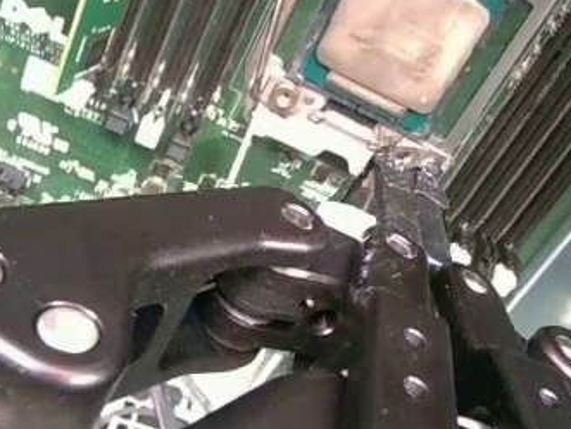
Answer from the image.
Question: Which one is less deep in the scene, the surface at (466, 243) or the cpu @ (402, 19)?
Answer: the cpu @ (402, 19)

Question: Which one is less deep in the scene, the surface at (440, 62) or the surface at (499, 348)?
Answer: the surface at (499, 348)

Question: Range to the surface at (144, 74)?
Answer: 22 centimetres

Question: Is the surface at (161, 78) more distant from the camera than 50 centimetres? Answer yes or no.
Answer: no

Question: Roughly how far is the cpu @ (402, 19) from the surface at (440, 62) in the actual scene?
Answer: 2 centimetres

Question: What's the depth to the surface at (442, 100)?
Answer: 22 centimetres

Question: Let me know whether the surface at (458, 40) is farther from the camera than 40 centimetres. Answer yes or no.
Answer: no

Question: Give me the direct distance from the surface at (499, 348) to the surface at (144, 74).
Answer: 16 centimetres

